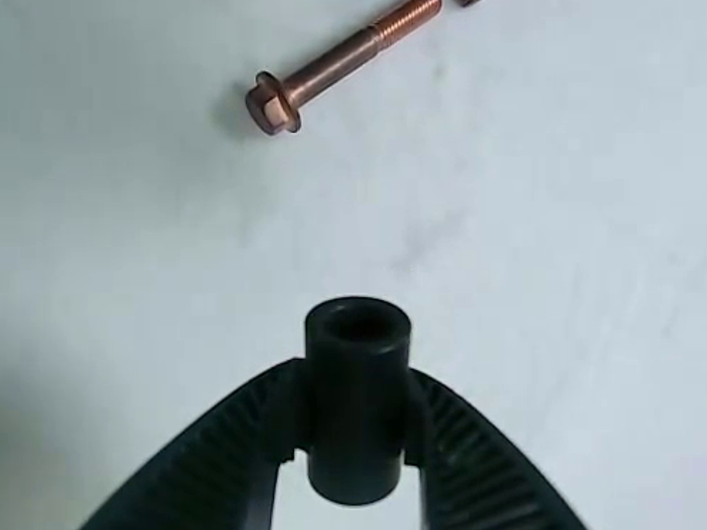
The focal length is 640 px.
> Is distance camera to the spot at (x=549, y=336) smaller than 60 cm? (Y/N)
Y
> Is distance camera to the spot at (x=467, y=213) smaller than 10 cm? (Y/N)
N
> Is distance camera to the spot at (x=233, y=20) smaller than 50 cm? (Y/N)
Y
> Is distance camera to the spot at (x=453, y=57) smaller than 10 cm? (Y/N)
N
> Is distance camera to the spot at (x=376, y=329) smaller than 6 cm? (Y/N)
N
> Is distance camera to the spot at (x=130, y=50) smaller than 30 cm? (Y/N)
Y
